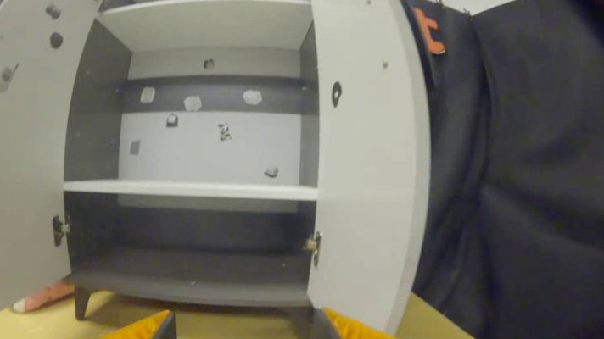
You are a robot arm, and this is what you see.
Prompt: Camera-to-spot at pixel (141, 47) range?
A: 0.611 m
B: 0.077 m
C: 0.306 m
D: 0.154 m
Response: A

Prompt: What's the camera's distance to the spot at pixel (250, 24)?
A: 0.572 m
B: 0.921 m
C: 2.389 m
D: 1.484 m
Response: A

Prompt: What's the camera depth reading for the spot at pixel (415, 106)?
A: 0.194 m
B: 0.103 m
Response: A

Prompt: Along the viewing direction, how far away is the spot at pixel (125, 126)?
A: 0.643 m
B: 1.091 m
Response: A

Prompt: Is it the case that the spot at pixel (336, 242) is closer to the camera than the spot at pixel (83, 155)?
A: Yes
B: No
Response: A

Prompt: Guess how far the spot at pixel (304, 330) is from the lens.
A: 0.414 m
B: 0.294 m
C: 0.584 m
Response: A

Prompt: How much is the distance from the spot at pixel (141, 47) to the spot at pixel (250, 24)?
A: 0.548 m
B: 0.201 m
C: 0.122 m
D: 0.332 m
Response: D

